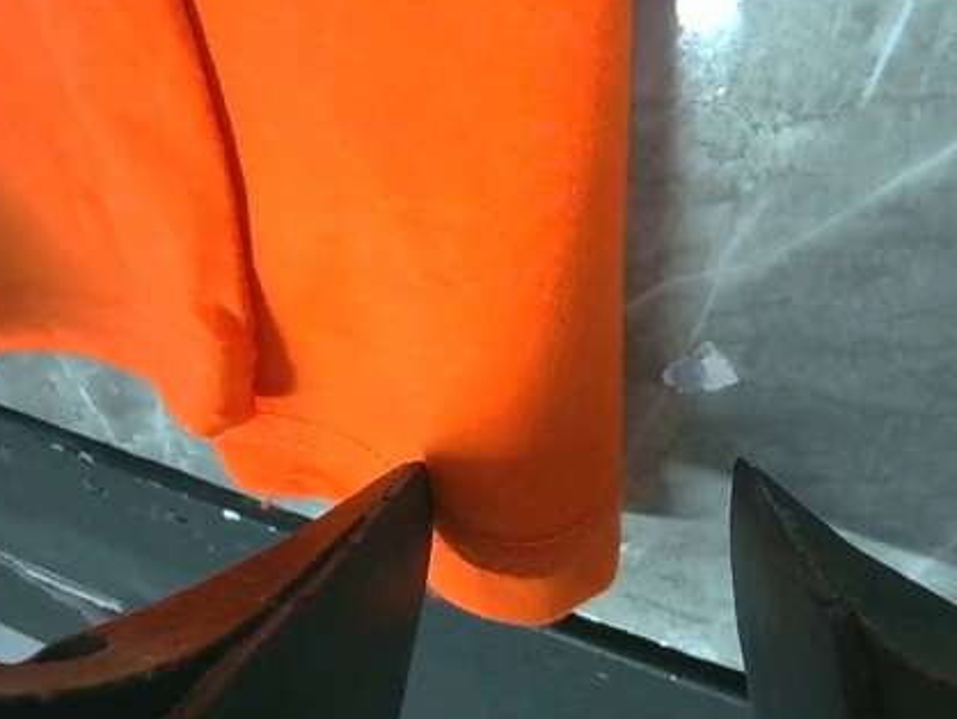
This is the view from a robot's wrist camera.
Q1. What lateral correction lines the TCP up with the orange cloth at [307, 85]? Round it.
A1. left 4 centimeters

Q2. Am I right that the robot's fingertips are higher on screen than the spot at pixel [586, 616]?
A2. yes

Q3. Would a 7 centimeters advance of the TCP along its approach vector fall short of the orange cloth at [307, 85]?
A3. no

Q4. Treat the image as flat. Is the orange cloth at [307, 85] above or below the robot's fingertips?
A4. above

